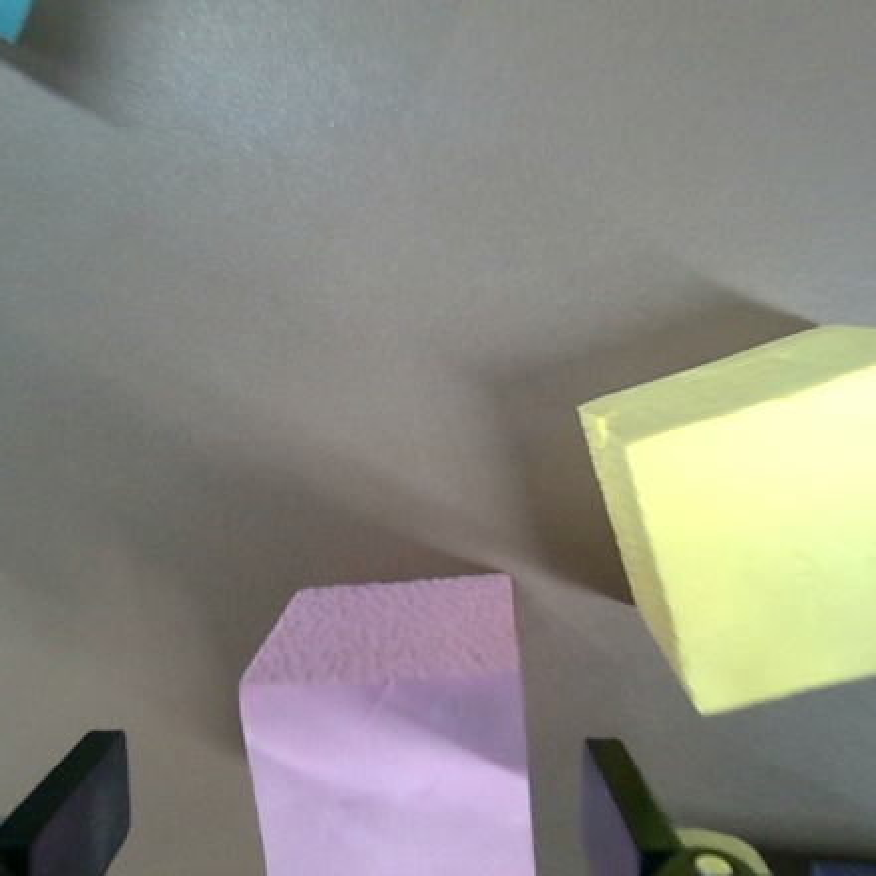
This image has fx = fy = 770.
Operator: How far must the arm move sideways so the gripper is aligned with the yellow block at pixel (803, 486) in cm? Reply in plain English.
Robot: Relative to the jaws, the side-to-side position of the yellow block at pixel (803, 486) is 8.4cm to the right.
Operator: How much must you move, and which ways, to put your fingers on the purple block at pixel (383, 687) in cm? Reply in plain English.
Robot: Measured from the fingertips in the gripper frame, the purple block at pixel (383, 687) lies 0.6cm to the right, 2.2cm up and 0.6cm back.
Operator: camera view, up or down, to get the fingers pointed at the yellow block at pixel (803, 486)
Reply in plain English.
Robot: In the wrist camera image, pointing straight at the yellow block at pixel (803, 486) requires the gripper to move up.
